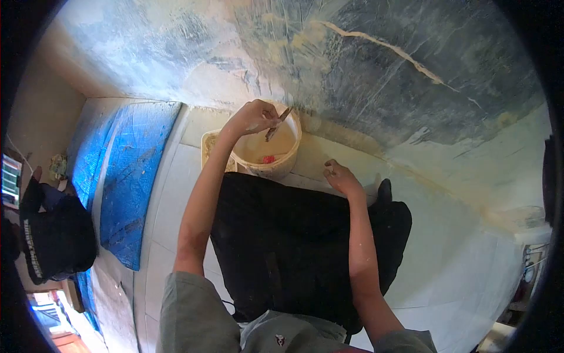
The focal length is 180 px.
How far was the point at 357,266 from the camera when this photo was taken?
334 millimetres

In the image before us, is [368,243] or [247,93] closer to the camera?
[368,243]

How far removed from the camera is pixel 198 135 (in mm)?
620

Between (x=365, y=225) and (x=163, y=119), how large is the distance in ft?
2.656

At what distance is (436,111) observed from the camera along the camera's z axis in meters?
0.260

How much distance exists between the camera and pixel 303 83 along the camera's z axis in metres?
0.379

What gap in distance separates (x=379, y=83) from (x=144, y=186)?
82.2cm

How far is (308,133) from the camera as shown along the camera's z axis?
58.5 cm

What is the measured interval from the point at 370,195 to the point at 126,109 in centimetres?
118.5

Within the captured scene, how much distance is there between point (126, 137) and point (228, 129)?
0.734 m

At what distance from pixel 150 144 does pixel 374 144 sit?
0.850 metres

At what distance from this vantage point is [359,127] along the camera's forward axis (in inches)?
18.17

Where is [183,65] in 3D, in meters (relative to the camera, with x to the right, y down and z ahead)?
(-0.283, -0.336, 0.395)

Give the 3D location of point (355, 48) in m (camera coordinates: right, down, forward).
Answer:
(0.132, -0.229, 0.232)

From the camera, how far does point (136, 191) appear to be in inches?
22.31

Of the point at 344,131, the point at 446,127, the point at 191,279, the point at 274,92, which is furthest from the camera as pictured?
the point at 344,131

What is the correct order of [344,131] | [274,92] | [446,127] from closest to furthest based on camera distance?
1. [446,127]
2. [274,92]
3. [344,131]

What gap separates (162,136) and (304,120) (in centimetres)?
56.0

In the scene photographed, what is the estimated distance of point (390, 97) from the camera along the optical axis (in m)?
0.306

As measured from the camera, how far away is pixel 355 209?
0.370 meters

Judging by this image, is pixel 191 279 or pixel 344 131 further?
pixel 344 131

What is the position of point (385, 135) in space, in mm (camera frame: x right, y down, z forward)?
(301, -129, 442)
